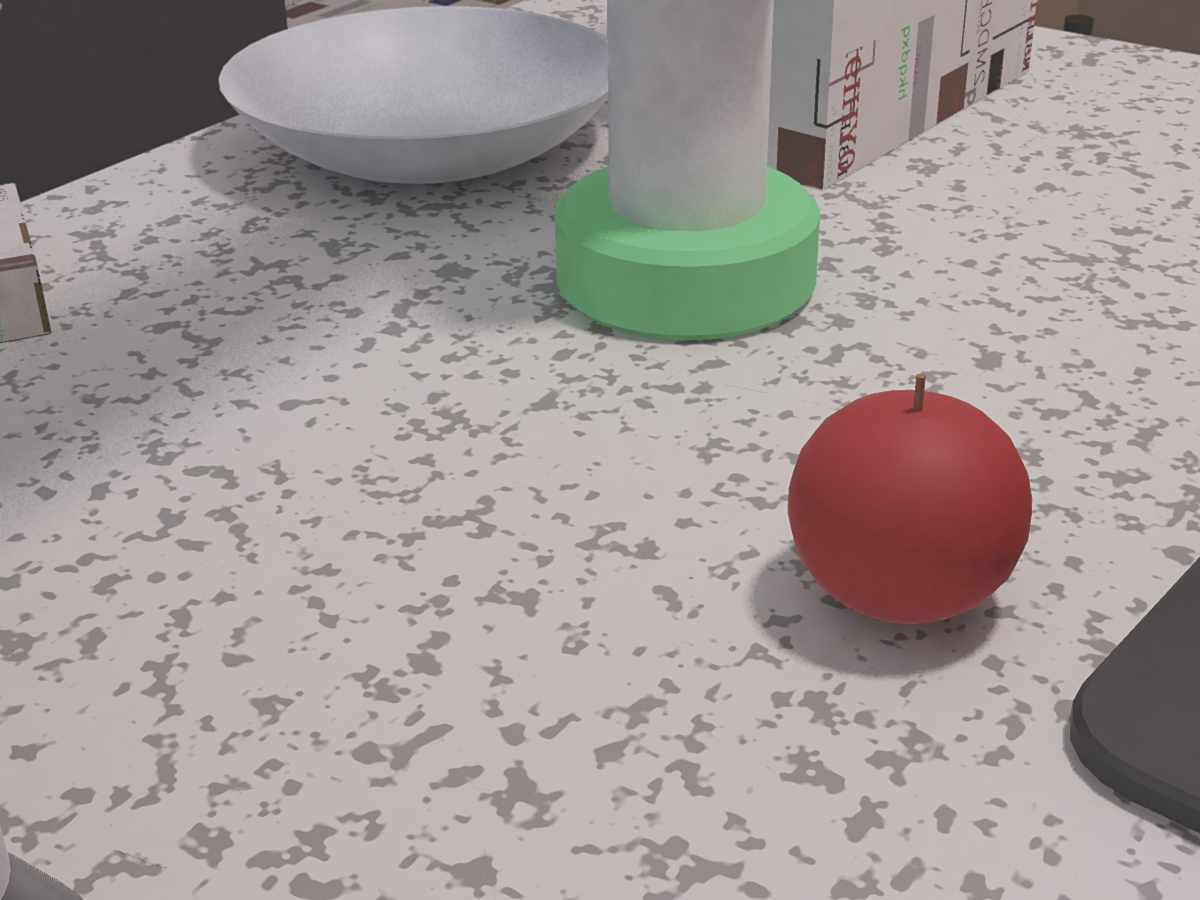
pixel x=8, y=342 camera range: 612 mm
range to pixel x=615, y=165: 607 mm
z offset pixel x=790, y=68 from pixel x=794, y=522: 254 mm
est. distance pixel x=179, y=314 to the bowl located at x=421, y=90: 233 mm
measured depth of the bowl located at x=421, y=90: 814 mm
pixel x=179, y=314 z-depth: 629 mm
nearer item, pixel x=771, y=151 vs pixel x=559, y=284: pixel x=559, y=284
